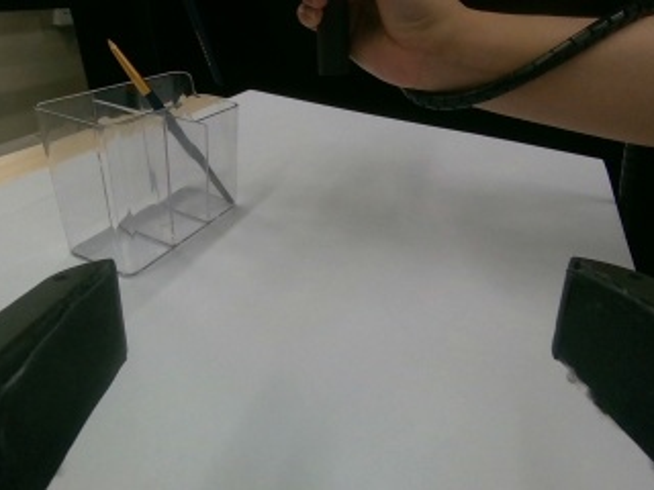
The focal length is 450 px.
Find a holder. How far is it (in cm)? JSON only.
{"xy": [137, 178], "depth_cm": 26.4}
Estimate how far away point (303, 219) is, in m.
0.368
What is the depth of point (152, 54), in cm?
136.1
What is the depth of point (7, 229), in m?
0.325
